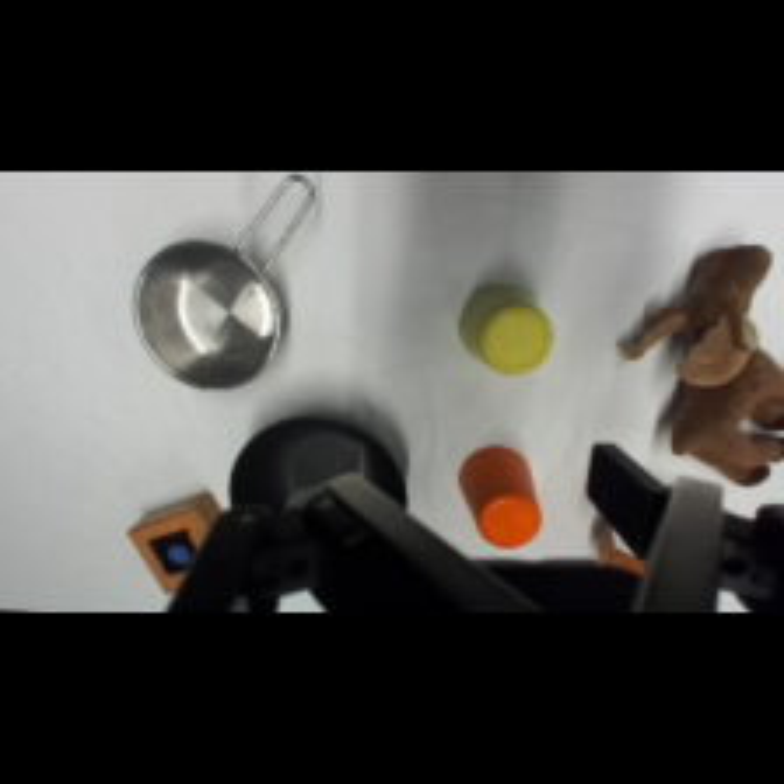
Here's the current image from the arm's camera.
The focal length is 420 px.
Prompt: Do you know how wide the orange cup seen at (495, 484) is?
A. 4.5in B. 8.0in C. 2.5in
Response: C.

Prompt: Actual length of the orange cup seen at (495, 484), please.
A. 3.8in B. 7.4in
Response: A.

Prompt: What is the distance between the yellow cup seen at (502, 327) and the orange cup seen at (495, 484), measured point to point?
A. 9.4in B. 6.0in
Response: B.

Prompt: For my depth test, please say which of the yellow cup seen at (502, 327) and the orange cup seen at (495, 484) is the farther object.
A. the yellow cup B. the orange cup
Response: B.

